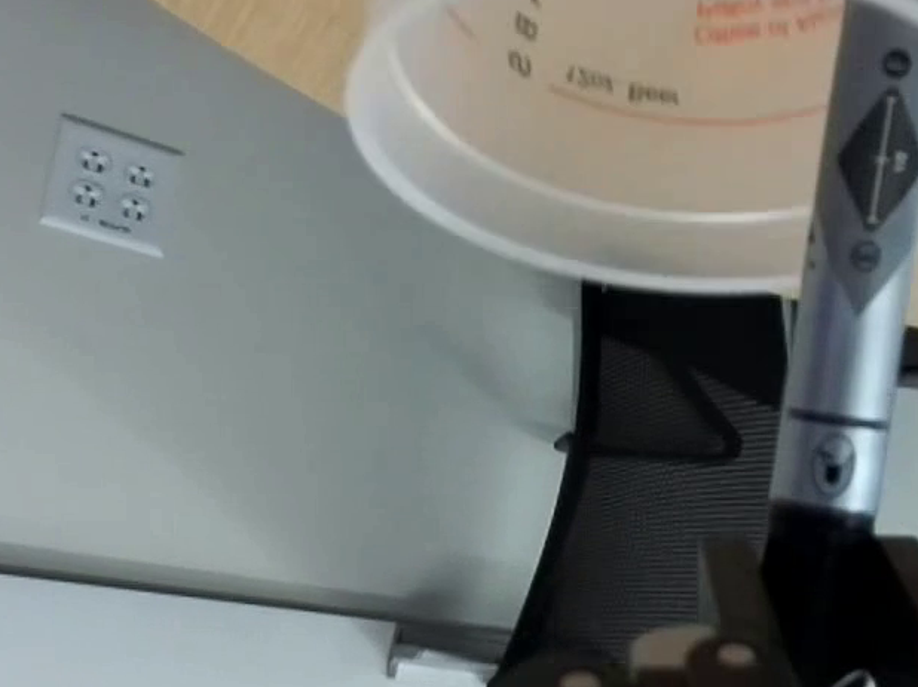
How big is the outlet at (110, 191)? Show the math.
Physical size ≈ 11.8 cm
Edge pixels: (97, 239), (127, 135)
Apparent size = √((127 − 97)² + (239 − 135)²) = 108 px
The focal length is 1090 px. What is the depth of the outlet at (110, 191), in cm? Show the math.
Depth = focal length × physical size ÷ apparent size = 1090 × 11.8 ÷ 108 = 119.1 cm
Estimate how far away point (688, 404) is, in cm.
126.0
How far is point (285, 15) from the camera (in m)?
0.315
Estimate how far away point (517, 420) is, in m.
1.377
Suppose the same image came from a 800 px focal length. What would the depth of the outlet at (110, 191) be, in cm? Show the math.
Depth = focal length × physical size ÷ apparent size = 800 × 11.8 ÷ 108 = 87.4 cm
